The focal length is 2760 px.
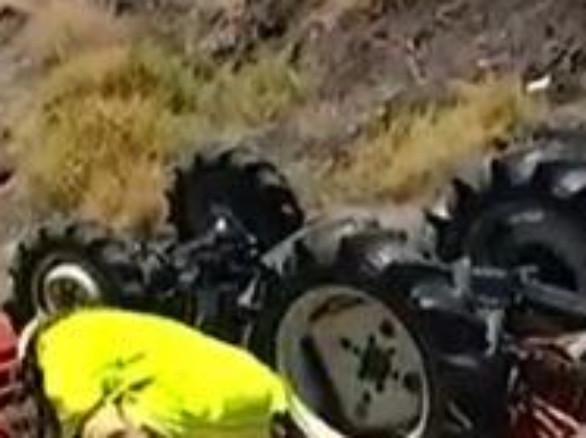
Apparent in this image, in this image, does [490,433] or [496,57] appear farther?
[496,57]

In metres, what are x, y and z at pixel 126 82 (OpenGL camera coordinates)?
(-1.21, 0.99, -20.17)

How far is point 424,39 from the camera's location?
2039cm

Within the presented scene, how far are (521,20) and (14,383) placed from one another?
31.9ft

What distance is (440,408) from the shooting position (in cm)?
865

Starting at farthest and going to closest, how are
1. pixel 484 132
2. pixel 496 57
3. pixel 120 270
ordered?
pixel 496 57 > pixel 484 132 > pixel 120 270

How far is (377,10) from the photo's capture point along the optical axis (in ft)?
71.7

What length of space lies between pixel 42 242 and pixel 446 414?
8.68 ft

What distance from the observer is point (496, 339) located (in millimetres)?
8791

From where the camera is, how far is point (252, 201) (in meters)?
11.5

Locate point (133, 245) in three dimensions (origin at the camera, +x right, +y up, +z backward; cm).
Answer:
(-61, -10, -1056)

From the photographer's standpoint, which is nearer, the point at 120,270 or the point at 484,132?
the point at 120,270

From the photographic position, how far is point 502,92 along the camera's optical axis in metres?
16.5

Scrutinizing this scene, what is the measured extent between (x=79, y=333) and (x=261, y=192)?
3.23 meters

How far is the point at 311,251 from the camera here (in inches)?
359

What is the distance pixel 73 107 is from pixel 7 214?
8.91 feet

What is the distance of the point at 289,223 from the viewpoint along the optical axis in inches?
453

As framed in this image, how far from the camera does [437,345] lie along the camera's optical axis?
8.70 meters

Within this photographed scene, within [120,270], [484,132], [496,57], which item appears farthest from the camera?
[496,57]

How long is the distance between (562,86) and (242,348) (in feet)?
27.4

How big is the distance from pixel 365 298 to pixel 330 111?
960cm

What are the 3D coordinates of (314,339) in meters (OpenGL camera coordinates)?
(0.07, -0.40, -9.13)

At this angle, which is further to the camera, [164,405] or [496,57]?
[496,57]
